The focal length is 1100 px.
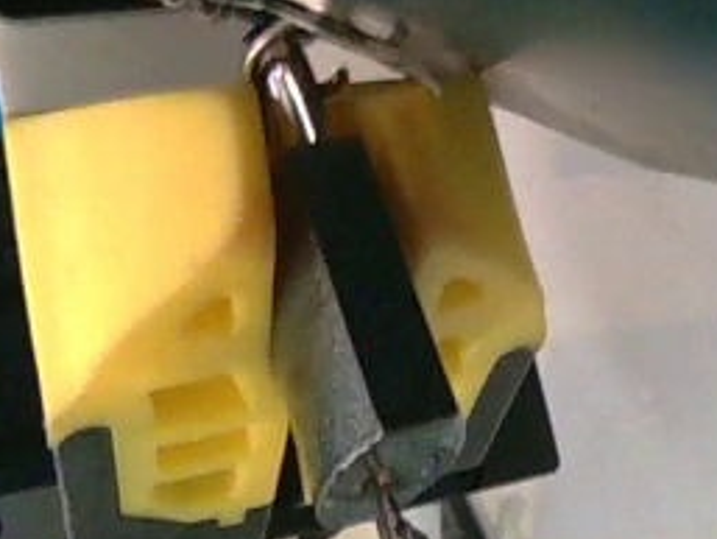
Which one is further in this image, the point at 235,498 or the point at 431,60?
the point at 235,498

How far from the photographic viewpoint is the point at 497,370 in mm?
126

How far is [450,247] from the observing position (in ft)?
0.348

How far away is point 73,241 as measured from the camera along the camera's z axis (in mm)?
110

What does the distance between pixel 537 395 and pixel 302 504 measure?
44 mm

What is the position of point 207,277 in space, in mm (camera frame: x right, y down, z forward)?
(-13, 1, 101)

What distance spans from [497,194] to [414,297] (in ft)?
0.082

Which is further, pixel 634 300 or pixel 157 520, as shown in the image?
pixel 634 300

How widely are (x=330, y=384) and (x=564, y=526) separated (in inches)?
13.08

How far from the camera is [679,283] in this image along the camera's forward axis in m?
0.290

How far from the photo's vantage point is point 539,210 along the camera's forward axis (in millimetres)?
406

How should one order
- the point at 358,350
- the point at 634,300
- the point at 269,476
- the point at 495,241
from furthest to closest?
the point at 634,300 → the point at 269,476 → the point at 495,241 → the point at 358,350

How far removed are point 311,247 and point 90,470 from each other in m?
0.042

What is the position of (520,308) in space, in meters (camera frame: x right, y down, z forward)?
(0.018, 0.004, 0.118)

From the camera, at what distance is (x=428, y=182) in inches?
4.15

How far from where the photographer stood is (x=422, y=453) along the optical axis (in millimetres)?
96

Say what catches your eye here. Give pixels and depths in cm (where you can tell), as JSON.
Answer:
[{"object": "tiny dark-bodied padlock", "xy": [369, 344], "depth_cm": 9.3}, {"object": "thin grey metal key", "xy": [397, 529]}]

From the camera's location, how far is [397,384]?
0.300 ft
